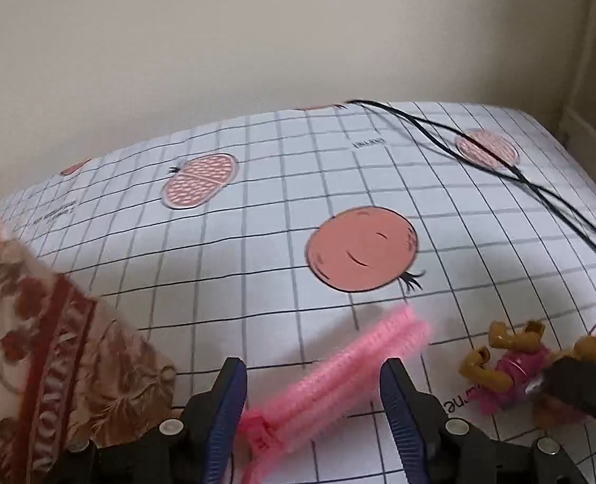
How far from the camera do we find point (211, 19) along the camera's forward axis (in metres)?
0.26

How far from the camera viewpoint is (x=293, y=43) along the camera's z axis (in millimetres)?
293

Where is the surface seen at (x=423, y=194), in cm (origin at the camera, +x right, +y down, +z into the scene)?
(8.8, -3.6, 21.8)

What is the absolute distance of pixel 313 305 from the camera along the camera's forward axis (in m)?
0.17

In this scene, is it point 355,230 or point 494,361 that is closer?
point 494,361

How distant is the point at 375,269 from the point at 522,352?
0.09 meters

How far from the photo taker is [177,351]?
0.16 meters

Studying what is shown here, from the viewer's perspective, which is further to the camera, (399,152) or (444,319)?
(399,152)

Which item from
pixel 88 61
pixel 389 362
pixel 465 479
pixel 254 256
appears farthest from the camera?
pixel 88 61

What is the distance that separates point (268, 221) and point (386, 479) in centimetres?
16.5

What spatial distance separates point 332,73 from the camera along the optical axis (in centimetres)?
32.1

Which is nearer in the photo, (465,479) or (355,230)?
(465,479)

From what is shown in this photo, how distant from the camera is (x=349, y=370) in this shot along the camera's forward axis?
123 millimetres

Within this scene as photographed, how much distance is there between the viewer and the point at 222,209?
0.23m

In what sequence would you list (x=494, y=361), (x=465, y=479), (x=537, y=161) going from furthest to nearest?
1. (x=537, y=161)
2. (x=494, y=361)
3. (x=465, y=479)

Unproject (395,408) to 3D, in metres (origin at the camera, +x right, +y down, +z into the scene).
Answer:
(0.032, 0.053, 0.091)

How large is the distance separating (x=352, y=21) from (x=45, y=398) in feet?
1.21

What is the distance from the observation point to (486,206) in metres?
0.21

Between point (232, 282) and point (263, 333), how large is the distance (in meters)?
0.04

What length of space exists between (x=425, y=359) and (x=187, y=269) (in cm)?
14.8

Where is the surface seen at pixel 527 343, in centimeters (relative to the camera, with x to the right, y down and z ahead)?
(10.1, 4.2, 11.1)

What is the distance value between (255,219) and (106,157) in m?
0.23

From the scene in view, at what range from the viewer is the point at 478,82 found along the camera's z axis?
319mm
